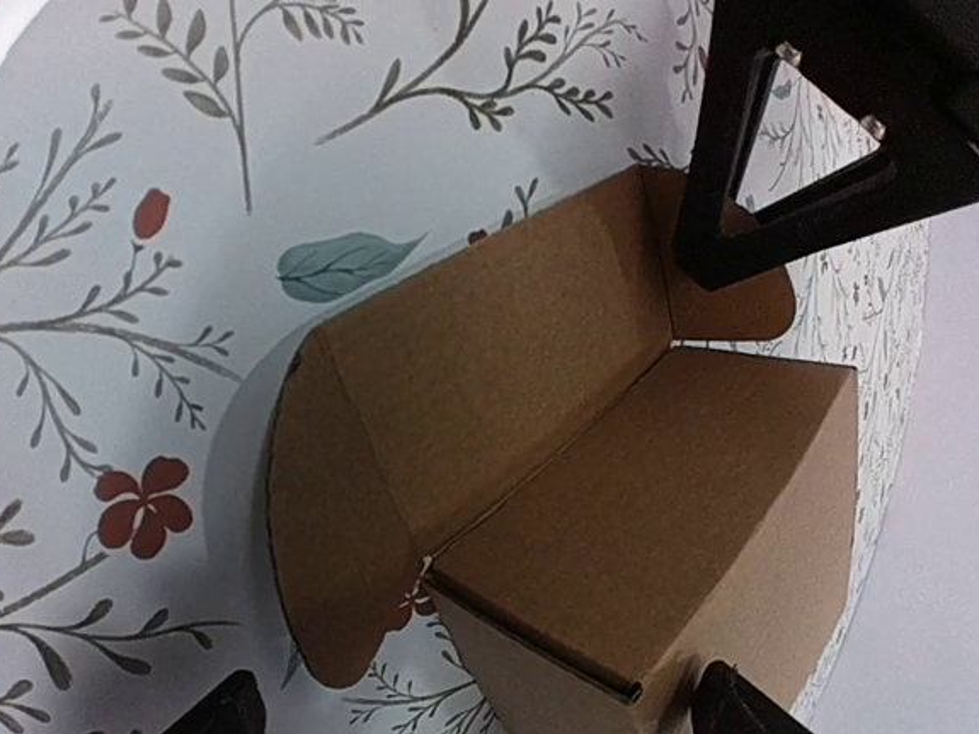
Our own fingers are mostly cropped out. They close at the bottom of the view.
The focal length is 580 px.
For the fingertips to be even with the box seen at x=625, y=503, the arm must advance 3.7 cm.
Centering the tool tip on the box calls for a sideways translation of 3.2 cm right.
